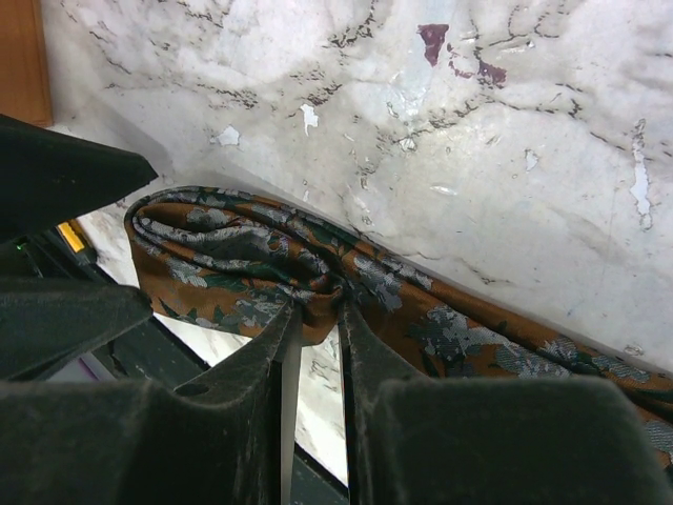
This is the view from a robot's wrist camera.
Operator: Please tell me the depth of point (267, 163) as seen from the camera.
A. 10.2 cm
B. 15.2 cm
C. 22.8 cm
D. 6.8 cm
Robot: B.
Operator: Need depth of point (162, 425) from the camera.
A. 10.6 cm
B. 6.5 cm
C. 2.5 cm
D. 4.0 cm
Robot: D.
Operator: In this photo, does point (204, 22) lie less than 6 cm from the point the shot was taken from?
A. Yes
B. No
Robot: B.
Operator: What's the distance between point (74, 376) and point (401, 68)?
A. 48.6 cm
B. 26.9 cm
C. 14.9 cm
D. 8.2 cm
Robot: A.
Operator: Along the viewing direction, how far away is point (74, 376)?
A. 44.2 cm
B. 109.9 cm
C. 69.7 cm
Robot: A.
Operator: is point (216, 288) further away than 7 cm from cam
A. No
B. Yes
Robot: B.
